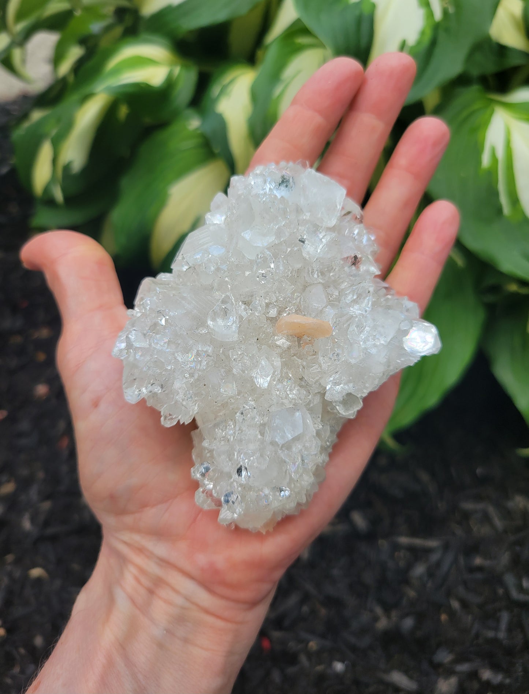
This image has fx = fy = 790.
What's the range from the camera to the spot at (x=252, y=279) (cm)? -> 26.3 cm
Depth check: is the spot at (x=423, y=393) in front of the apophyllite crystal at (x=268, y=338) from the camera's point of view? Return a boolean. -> false
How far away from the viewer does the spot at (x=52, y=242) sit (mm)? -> 293 mm
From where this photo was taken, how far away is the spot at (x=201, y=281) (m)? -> 0.264 m
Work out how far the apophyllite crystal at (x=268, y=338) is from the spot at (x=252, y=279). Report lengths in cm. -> 2.1 cm
